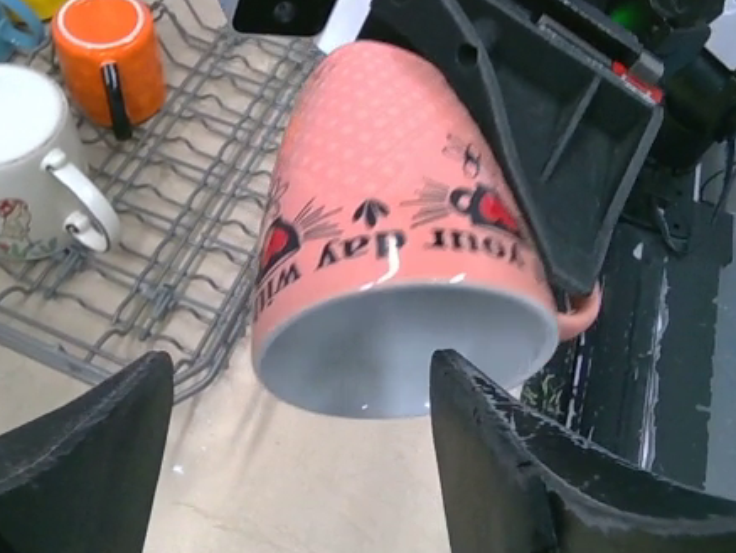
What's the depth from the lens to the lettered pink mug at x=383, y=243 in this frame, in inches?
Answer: 5 in
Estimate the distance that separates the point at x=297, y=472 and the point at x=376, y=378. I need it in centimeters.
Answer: 33 cm
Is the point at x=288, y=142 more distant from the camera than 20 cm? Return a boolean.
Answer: false
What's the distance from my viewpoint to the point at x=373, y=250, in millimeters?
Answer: 128 mm
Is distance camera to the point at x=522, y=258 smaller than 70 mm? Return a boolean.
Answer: false
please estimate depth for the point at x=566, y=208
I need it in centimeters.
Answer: 19 cm
